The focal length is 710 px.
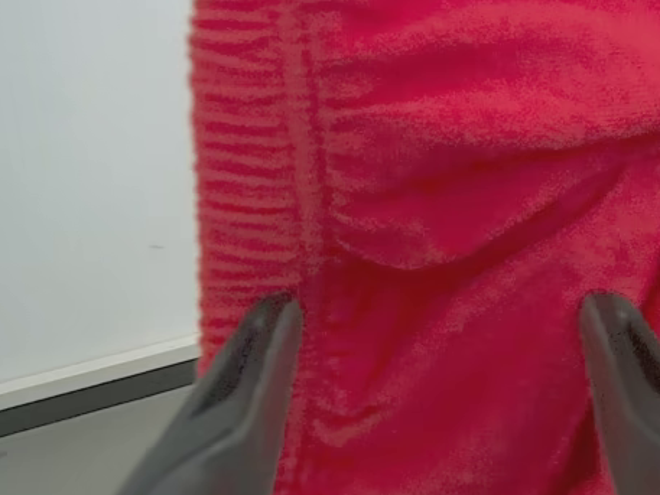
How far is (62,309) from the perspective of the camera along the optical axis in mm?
742

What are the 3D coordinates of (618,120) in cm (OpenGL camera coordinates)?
(4.2, 1.8, -9.7)

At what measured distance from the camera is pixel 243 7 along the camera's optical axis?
0.329 feet

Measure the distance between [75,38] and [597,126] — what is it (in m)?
0.59

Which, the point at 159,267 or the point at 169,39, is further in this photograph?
the point at 159,267

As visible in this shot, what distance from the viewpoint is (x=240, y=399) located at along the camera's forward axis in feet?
0.29

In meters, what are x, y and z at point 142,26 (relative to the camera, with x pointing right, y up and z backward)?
(-0.156, 0.186, -0.620)

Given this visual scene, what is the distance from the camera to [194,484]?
3.07 inches

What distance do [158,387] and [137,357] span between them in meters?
0.05

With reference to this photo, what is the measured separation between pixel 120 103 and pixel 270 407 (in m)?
0.60

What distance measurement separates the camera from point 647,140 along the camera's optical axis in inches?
4.07

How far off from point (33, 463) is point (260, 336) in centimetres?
76.4

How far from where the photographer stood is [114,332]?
78.0 centimetres

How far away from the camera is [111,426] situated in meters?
0.81

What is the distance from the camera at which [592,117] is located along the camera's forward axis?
0.320 ft
